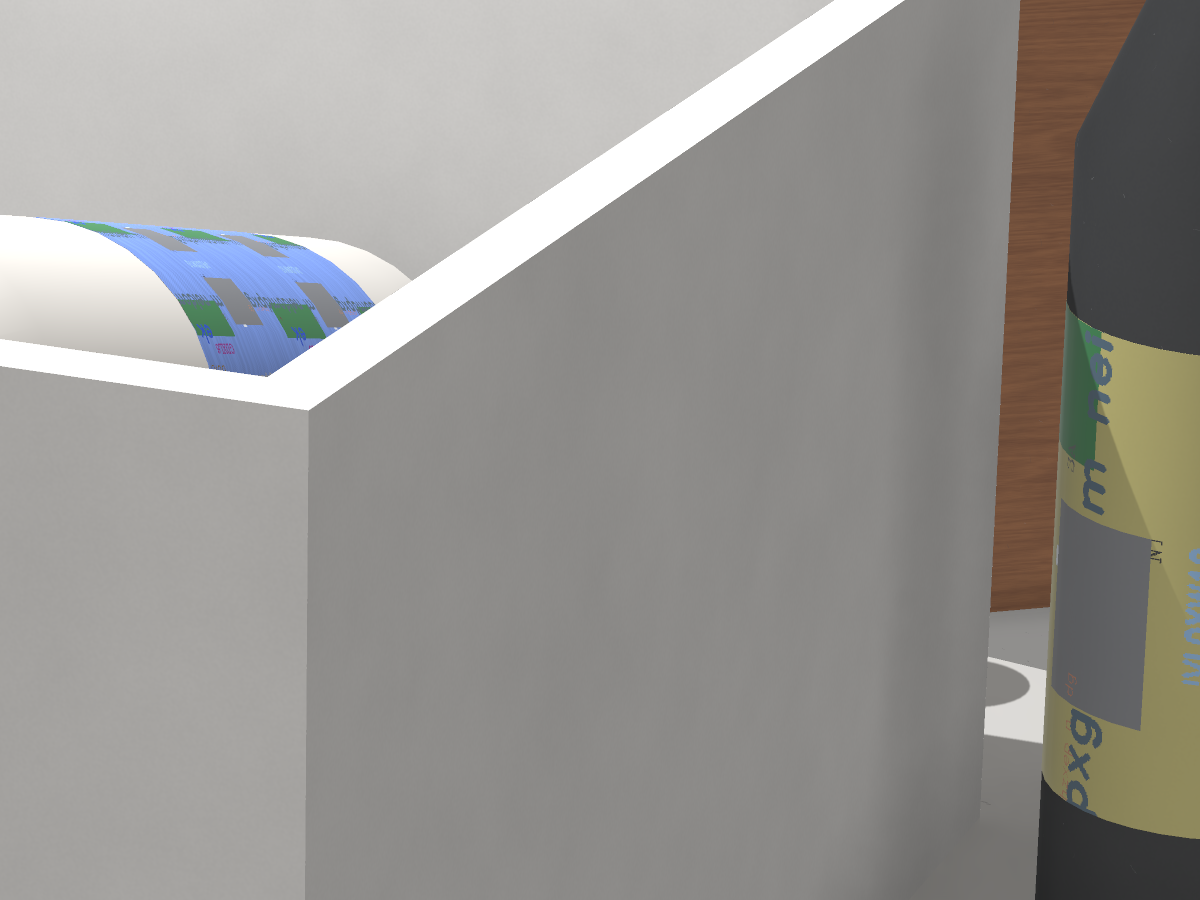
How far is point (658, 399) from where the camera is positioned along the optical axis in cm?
104.9

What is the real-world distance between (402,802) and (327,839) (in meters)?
0.033

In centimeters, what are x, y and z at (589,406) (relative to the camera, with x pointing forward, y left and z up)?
(101.3, 0.2, 0.8)

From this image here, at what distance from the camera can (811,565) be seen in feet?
3.794

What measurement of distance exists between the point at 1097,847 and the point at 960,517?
9.2cm

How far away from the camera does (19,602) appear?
917 mm

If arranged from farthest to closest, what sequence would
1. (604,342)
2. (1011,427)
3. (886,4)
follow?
1. (1011,427)
2. (886,4)
3. (604,342)

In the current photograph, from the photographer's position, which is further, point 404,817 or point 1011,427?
point 1011,427

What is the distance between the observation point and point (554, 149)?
4.221 feet

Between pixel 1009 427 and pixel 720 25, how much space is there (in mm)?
2918

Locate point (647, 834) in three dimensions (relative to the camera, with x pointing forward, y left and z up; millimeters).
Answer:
(1078, -9, -76)

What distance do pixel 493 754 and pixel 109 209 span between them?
1.235 ft

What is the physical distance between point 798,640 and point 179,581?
0.274m

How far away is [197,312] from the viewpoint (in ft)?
3.745

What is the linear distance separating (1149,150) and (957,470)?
12.0 centimetres

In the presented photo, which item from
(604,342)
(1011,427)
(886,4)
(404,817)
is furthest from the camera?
(1011,427)

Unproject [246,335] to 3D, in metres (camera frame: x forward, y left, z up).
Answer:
(1.160, 0.075, 0.024)

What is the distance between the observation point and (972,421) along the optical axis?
49.55 inches

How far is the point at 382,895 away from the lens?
947 millimetres

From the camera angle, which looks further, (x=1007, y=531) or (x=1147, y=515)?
(x=1007, y=531)

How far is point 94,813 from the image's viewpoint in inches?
36.38

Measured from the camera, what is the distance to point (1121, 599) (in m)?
1.189

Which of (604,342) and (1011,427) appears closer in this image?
(604,342)
